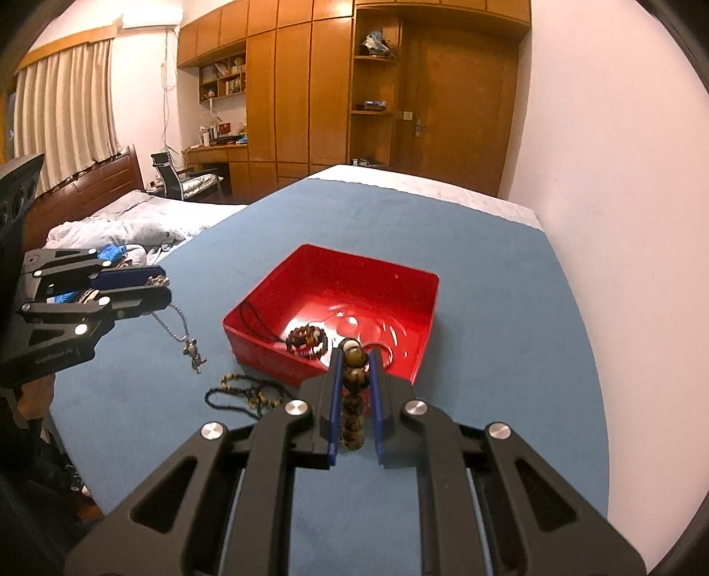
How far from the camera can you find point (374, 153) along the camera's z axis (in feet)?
7.382

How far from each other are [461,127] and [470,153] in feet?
0.871

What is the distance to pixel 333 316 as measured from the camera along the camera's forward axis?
435 mm

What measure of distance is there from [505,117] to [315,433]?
2.737 metres

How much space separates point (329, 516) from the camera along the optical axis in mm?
202

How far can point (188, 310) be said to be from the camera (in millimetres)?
421

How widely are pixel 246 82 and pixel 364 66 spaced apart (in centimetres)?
113.9

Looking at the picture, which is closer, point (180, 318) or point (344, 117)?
point (180, 318)

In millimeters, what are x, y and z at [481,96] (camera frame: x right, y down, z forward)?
(1125, -1746, 1794)

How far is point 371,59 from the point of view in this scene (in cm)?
155.6

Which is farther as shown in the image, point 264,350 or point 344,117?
point 344,117

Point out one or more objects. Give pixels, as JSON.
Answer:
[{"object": "black necklace", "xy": [248, 395]}]

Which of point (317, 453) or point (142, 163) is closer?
point (317, 453)

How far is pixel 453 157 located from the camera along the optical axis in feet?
7.423

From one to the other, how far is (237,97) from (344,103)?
1.764 meters

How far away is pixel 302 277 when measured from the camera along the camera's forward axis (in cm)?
49.4

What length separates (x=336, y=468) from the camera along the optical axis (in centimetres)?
24.7

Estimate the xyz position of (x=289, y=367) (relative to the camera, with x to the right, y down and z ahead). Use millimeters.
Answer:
(-77, 88, 298)
